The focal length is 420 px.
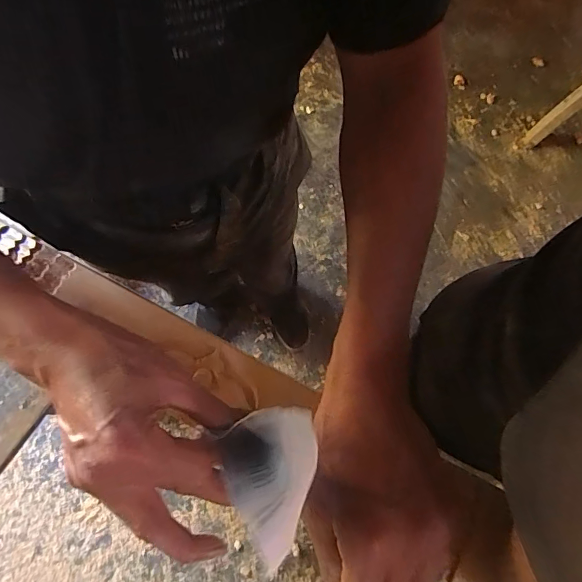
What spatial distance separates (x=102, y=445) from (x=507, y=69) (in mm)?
2277

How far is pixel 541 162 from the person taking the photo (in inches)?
66.71

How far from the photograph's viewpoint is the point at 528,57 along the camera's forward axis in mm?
1915

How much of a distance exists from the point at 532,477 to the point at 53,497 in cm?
146.8

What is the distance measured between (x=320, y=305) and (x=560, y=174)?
1134mm

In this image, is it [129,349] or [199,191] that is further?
[199,191]

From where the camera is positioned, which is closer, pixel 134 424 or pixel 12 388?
pixel 134 424

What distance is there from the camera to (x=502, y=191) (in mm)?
1606

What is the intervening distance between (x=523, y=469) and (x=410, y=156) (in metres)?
0.215

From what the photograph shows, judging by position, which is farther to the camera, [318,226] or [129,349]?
[318,226]

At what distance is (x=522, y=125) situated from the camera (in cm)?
172.8

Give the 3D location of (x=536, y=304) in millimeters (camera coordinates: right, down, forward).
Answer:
(197, 9, 332)

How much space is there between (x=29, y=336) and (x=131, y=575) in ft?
4.188

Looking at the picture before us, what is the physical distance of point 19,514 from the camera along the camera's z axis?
4.232ft

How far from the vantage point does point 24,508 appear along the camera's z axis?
1.293m

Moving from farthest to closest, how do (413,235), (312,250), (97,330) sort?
(312,250), (413,235), (97,330)

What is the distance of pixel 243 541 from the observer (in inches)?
49.28

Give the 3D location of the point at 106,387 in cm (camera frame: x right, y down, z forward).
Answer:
(-11.0, 5.6, 25.5)

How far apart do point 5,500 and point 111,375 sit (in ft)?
4.558

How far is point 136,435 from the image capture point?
0.245m

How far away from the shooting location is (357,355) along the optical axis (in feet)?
0.917

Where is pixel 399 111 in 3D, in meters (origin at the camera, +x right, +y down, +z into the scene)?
(0.082, -0.137, 0.305)

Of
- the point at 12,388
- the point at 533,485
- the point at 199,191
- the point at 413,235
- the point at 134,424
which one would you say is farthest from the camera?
the point at 12,388
